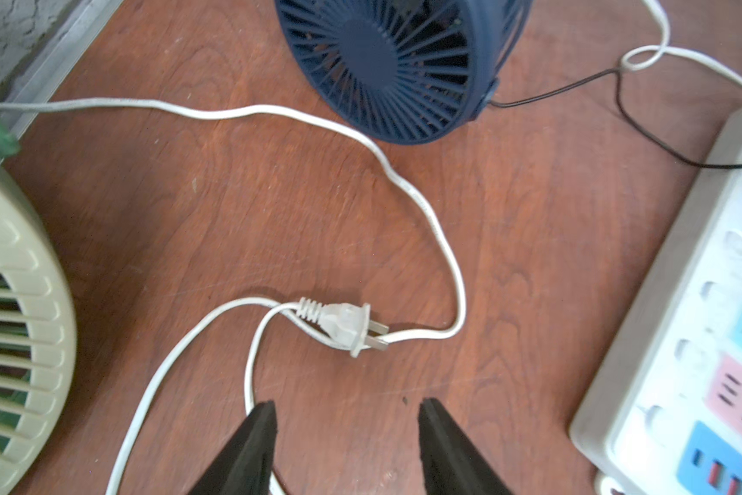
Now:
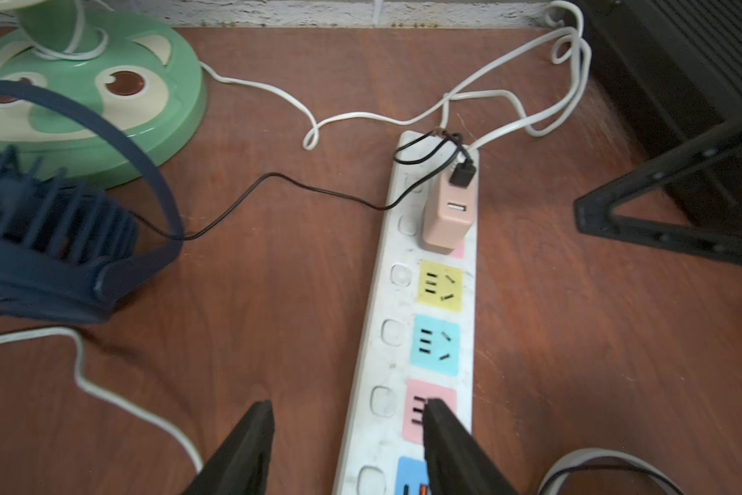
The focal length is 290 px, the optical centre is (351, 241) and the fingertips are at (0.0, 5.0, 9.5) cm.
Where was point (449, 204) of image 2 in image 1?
out of view
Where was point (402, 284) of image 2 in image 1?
[738, 255]
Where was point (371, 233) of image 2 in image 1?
[673, 190]
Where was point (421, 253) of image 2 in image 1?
out of view
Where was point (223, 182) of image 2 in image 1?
[523, 69]
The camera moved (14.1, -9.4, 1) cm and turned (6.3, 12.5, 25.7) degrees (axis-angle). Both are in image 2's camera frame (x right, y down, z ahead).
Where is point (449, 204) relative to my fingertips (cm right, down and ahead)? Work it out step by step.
Same point in image 1: out of view, so can't triangulate
Depth by eye ≈ 19.4 cm
Right of the camera ≈ 6.6 cm
Down from the camera ≈ -2.3 cm
From the fingertips = (right, down, depth) - fingertips = (6.6, -2.3, 19.4) - (0.0, 5.0, 9.5) = (6.6, -7.3, 9.9) cm
Between the fingers? no
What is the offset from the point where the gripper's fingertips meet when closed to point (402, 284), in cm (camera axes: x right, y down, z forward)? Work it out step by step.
Same point in image 1: (738, 255)
Lens distortion: small
Corrected for the turn = (738, 255) rotated by (-6.3, -12.5, -25.7) degrees = (580, 159)
Shift in x = 580 - 402 = 178 px
Pixels from centre = 580 - 351 = 229 px
Depth = (focal length * move right - pixels from centre * move ahead) / shift = (290 * 14.1 - 229 * 1) / 178 = (4089 - 229) / 178 = 3860 / 178 = 21.7 cm
Right of the camera ≈ 3.8 cm
Down from the camera ≈ 3.0 cm
From the fingertips = (right, down, depth) - fingertips = (3.8, 3.0, 21.7) - (0.0, 5.0, 9.5) = (3.8, -2.0, 12.2) cm
Between the fingers? no
